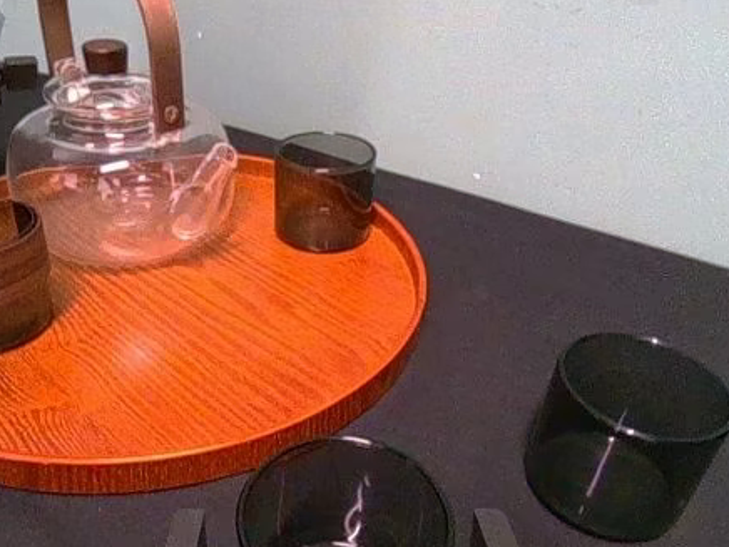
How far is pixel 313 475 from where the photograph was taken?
224 mm

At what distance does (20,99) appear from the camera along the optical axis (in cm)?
67.7

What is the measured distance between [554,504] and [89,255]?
290mm

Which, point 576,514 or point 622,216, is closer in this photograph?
point 576,514

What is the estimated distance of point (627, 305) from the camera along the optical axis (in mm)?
418

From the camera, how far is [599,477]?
0.831 ft

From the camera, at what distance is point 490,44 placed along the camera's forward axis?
50.6 centimetres

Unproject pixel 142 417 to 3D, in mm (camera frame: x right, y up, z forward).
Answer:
(-103, -67, 296)

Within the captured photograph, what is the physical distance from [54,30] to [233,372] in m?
0.26

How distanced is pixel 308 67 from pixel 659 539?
18.45 inches

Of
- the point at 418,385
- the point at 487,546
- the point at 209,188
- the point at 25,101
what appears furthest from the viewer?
the point at 25,101

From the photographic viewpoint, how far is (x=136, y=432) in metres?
0.29

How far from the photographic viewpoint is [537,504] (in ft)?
0.91

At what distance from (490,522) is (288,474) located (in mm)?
78

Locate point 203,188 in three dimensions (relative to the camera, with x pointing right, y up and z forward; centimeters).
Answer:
(-9.6, 5.0, 38.9)

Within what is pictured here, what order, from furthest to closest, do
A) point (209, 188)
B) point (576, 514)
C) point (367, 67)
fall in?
1. point (367, 67)
2. point (209, 188)
3. point (576, 514)

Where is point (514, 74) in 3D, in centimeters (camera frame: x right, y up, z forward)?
(10.9, 14.5, 50.5)

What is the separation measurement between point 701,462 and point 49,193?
1.157 feet

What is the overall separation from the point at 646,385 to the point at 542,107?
270 mm

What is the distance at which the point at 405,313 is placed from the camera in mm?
387

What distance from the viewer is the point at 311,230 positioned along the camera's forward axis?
435mm

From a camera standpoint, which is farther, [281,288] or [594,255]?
[594,255]
